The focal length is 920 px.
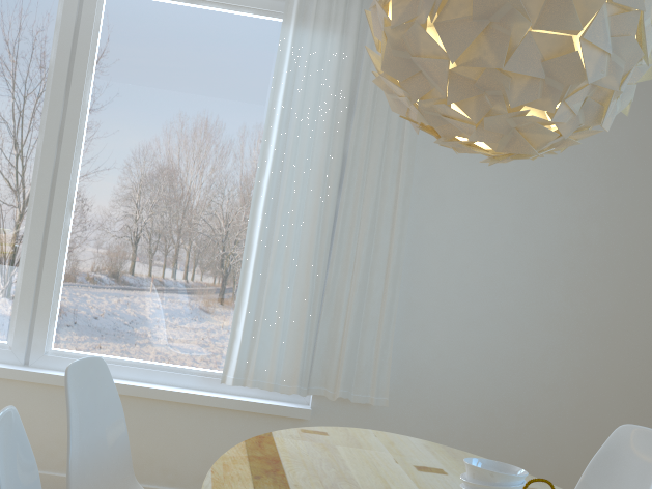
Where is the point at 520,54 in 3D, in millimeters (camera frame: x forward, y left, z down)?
(1833, -383, -376)

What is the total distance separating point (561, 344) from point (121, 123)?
2.38 metres

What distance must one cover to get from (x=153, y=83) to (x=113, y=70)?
0.20 meters

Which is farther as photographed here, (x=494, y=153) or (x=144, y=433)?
(x=144, y=433)

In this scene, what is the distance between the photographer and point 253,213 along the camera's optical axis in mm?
4316

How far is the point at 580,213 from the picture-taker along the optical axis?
14.9 ft

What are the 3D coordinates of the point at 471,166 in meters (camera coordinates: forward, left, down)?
(4.47, -0.70, -0.38)

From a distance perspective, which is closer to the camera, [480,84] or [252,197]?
[480,84]

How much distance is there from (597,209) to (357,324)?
132 centimetres

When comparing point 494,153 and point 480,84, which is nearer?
point 480,84

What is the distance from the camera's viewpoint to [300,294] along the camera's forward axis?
14.0 feet

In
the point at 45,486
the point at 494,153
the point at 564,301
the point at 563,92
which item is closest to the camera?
the point at 563,92

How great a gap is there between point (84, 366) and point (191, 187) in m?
1.81

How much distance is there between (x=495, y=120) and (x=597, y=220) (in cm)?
281

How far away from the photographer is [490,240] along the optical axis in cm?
449

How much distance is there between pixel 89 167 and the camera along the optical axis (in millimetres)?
4312

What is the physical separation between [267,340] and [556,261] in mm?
1458

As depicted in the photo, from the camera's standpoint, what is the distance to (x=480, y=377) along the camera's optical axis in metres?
4.51

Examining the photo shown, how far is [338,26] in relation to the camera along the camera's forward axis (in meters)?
4.29

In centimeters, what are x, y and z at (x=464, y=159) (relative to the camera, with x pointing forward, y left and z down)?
(447, -67, -41)

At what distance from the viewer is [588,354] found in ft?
15.0

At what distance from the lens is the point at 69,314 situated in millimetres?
4322

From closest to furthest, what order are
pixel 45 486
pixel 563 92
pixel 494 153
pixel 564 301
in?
pixel 563 92, pixel 494 153, pixel 45 486, pixel 564 301
